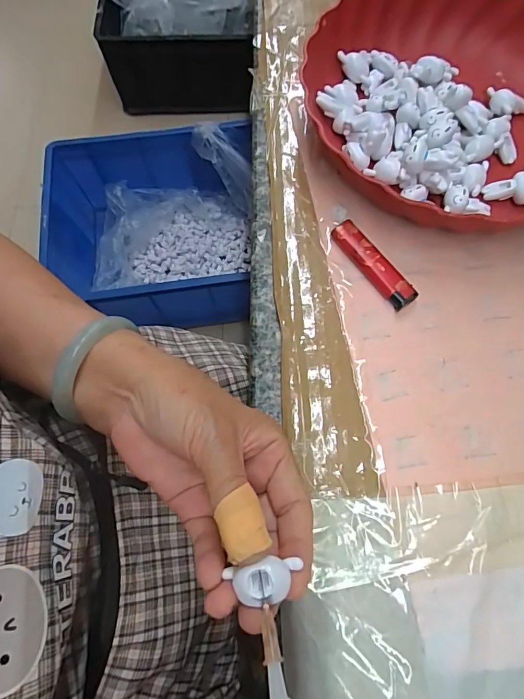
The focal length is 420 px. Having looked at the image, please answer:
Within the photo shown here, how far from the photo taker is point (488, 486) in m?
0.24

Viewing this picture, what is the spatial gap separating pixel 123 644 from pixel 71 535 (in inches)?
4.31

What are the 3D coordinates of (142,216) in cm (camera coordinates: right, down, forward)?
(-32.1, -36.2, 113.3)

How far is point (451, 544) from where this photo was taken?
23.5cm

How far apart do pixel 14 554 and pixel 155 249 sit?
104.1 cm

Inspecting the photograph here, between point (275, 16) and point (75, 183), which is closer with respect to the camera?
point (275, 16)

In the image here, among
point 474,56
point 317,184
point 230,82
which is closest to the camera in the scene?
point 317,184

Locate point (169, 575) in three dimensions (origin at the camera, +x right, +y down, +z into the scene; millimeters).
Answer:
(-65, 162, 305)

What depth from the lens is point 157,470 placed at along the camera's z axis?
22.7 centimetres

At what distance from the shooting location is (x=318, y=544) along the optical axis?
0.24 m

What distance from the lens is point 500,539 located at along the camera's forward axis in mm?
236

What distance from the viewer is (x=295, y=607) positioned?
0.23m

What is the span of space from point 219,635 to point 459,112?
1.441ft

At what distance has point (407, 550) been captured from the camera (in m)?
0.23

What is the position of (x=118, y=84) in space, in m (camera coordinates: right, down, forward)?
(-0.452, -0.844, 1.322)

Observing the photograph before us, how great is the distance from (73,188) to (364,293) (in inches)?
41.04

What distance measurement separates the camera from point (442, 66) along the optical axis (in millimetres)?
330

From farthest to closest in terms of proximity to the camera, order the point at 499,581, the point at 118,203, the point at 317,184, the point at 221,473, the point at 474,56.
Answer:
the point at 118,203
the point at 474,56
the point at 317,184
the point at 499,581
the point at 221,473

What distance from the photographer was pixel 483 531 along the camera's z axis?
0.24m

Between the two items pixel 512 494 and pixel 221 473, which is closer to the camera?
pixel 221 473

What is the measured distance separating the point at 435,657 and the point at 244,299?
75.3cm

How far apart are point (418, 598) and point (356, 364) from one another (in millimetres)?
136

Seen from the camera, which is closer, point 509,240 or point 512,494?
point 512,494
